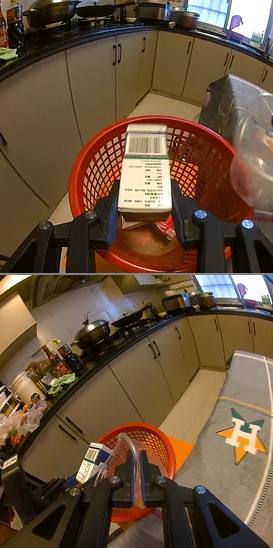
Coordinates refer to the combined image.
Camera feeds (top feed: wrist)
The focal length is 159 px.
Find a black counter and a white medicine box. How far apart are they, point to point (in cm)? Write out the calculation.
Black counter: at (49, 44), depth ≈ 41.3 cm
White medicine box: at (146, 170), depth ≈ 10.9 cm
Gap in the image plane ≈ 51.7 cm
Depth gap = 41.3 − 10.9 = 30.4 cm
Total distance = √(gap in the image plane² + depth gap²) = √(51.7² + 30.4²) = 60.0 cm
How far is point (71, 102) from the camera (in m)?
0.639
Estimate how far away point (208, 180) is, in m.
0.221
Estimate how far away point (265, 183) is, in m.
0.164
